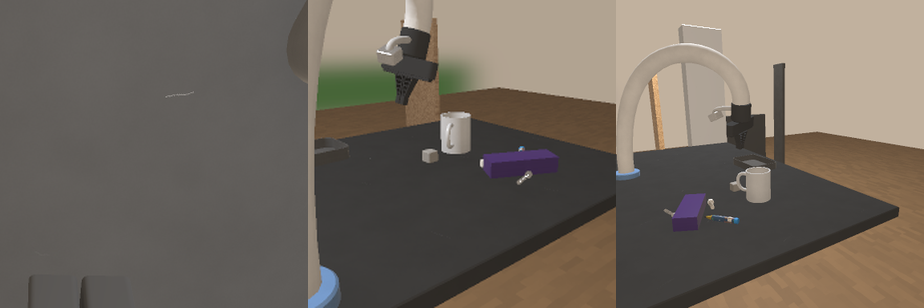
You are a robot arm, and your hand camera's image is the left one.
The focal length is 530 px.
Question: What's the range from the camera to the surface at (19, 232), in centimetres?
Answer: 24 centimetres from the camera.

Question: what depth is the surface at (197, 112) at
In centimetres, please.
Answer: Somewhere near 25 centimetres.

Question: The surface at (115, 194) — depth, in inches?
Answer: Roughly 10 inches.

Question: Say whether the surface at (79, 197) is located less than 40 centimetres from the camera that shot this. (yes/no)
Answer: yes

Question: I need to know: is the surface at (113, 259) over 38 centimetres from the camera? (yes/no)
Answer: no

